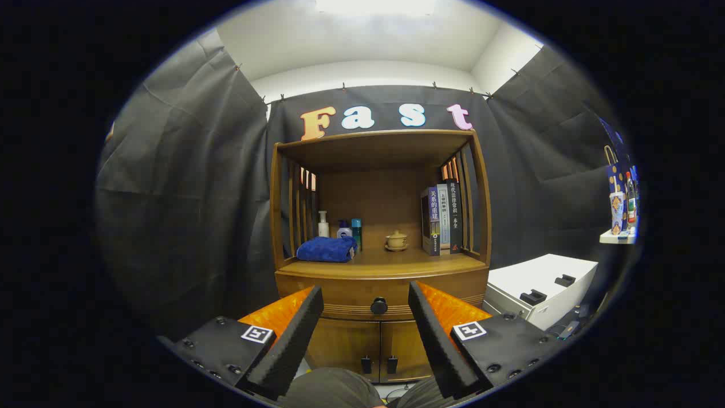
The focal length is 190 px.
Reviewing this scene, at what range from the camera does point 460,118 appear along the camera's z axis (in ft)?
3.711

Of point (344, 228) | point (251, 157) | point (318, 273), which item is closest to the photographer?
point (318, 273)

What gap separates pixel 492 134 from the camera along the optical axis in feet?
3.547

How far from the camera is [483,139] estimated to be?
109.3 cm

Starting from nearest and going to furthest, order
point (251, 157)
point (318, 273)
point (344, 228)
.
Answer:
point (318, 273) < point (344, 228) < point (251, 157)

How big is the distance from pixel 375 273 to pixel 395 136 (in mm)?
436

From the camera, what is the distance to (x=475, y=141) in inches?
18.51

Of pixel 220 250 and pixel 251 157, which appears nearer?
pixel 220 250

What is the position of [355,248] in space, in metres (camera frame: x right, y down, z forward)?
(-0.027, 0.193, 0.687)

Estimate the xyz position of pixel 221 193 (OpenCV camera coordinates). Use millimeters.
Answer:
(-837, -79, 884)

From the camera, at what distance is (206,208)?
755 mm

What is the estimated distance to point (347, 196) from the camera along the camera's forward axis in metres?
0.847

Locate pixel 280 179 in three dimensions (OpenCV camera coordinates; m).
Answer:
(-0.247, -0.088, 0.524)

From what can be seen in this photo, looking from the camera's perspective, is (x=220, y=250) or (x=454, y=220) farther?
(x=220, y=250)

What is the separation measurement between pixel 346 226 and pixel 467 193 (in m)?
0.489

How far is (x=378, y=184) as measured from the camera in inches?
32.85

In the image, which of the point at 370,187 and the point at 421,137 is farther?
the point at 370,187

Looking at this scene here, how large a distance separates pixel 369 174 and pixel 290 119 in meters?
1.007

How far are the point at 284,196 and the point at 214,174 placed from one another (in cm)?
55.8

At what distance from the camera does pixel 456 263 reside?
44.1 cm

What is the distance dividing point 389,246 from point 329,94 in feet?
4.588

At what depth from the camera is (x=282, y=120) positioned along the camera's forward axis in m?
1.326

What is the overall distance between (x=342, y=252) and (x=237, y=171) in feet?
3.287
